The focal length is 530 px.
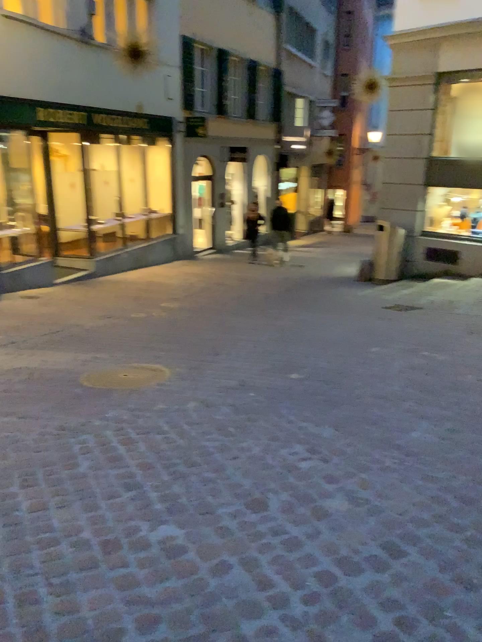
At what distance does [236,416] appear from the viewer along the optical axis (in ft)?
10.7

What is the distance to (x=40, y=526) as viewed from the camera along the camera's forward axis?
2135 millimetres

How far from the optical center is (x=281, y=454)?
9.15 ft

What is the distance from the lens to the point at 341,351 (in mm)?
4734

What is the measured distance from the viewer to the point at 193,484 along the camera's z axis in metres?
2.48

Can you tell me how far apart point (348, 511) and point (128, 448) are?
1203 millimetres

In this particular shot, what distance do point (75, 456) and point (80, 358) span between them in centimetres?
198

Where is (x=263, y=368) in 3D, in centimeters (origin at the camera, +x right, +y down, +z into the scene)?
(19, 43, 420)

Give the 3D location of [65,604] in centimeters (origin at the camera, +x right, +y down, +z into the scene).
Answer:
(-57, 94, 173)

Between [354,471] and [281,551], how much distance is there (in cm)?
75

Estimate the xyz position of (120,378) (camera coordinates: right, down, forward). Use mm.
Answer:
(-902, 489, 4016)

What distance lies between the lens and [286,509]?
2.28 meters

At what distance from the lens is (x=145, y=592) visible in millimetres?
1786

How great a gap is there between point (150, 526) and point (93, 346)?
3.08 metres

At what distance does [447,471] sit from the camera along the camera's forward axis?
261cm

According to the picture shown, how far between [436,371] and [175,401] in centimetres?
207

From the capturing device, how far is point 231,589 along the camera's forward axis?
1801 mm

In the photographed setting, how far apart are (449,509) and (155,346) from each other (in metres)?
3.19
